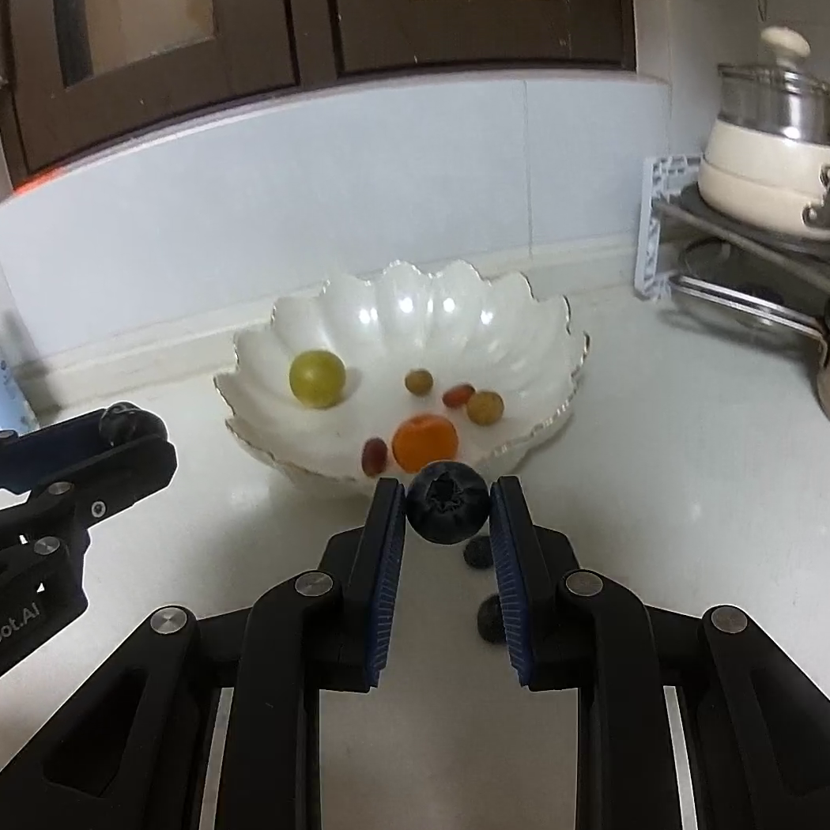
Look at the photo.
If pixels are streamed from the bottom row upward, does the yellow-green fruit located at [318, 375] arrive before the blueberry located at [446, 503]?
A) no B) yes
A

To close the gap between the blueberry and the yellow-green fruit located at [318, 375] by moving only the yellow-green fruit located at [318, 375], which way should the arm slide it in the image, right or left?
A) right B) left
A

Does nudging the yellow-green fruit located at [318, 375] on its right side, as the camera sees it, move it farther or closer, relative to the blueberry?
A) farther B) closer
A

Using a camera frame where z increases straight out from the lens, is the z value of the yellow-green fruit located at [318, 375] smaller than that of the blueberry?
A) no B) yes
A

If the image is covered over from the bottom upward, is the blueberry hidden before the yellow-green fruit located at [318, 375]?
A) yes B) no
A

